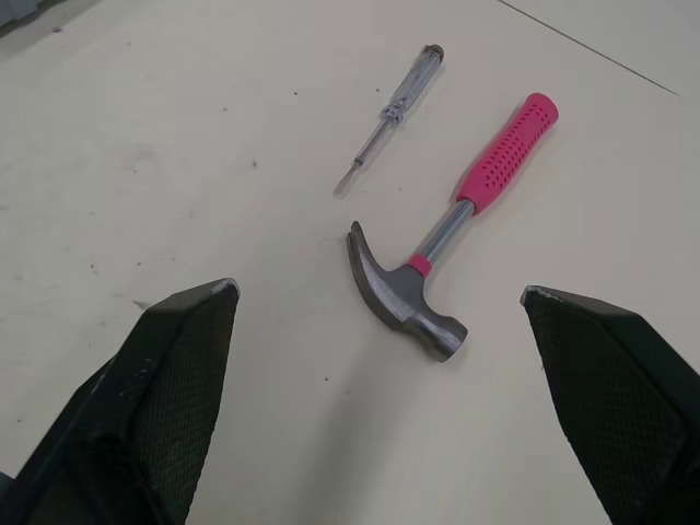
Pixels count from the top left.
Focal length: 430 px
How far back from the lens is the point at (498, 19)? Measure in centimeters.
30.8 centimeters or so.
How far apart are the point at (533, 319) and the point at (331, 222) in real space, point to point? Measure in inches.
~5.2 inches
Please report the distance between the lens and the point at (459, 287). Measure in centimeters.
Roughly 21.6 centimeters from the viewpoint.
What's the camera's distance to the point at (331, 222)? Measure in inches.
Its depth is about 8.5 inches.
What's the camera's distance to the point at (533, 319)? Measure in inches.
I'd say 3.9 inches.
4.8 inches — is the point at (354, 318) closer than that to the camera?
no
